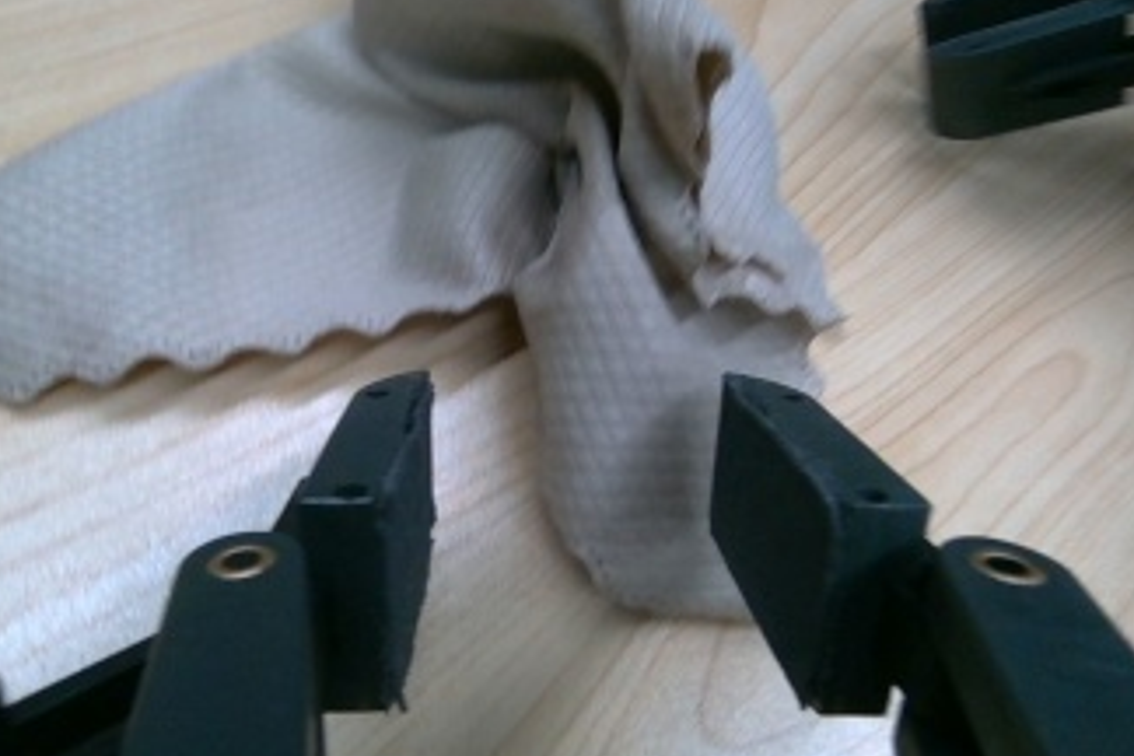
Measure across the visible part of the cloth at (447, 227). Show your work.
True size ~ 14.4 cm
Edges: (96, 121), (810, 337)
Size in the image = sqrt((810 - 96)**2 + (337 - 121)**2) = 746 px
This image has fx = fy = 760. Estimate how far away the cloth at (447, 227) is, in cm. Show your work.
Depth = focal length * true size / size in the image = 760 * 14.4 / 746 = 14.7 cm
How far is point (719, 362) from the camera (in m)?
0.121
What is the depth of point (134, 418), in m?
0.120
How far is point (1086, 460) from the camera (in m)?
0.150
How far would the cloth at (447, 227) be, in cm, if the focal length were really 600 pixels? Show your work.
Depth = focal length * true size / size in the image = 600 * 14.4 / 746 = 11.6 cm
